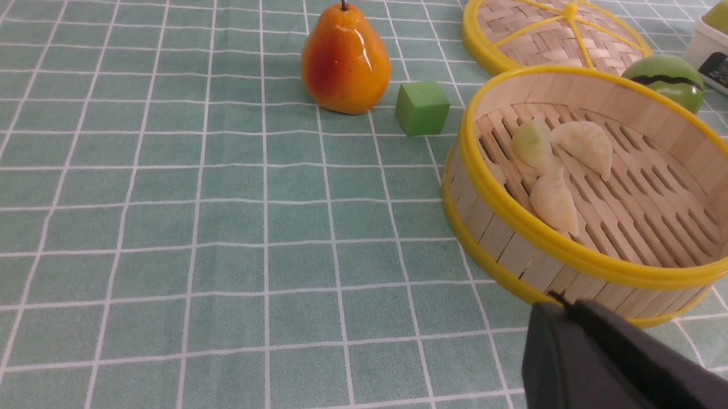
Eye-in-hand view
Would you say the spot at x=63, y=246 sits under 6 in away from the camera?
A) Yes
B) No
Answer: B
From where this photo was taken, how far away is the spot at x=173, y=118?
A) 16.9 in
B) 33.6 in
C) 23.8 in
Answer: A
The spot at x=403, y=19 is how far from the camera?
A) 23.2 in
B) 12.2 in
C) 44.2 in
D) 84.1 in
Answer: A
How far off is the spot at x=379, y=68 from whoever took this picture?
A) 34.4 in
B) 17.2 in
Answer: B
Quick one: depth of the spot at x=471, y=238?
A) 14.5 in
B) 27.3 in
Answer: A
What's the distance to the spot at x=102, y=200 from the camera position?
A) 24.7 in
B) 14.4 in
Answer: B
Find the distance between the spot at x=669, y=222 and the camera.
A) 22.2 in
B) 15.3 in
C) 32.1 in
D) 46.6 in
Answer: B
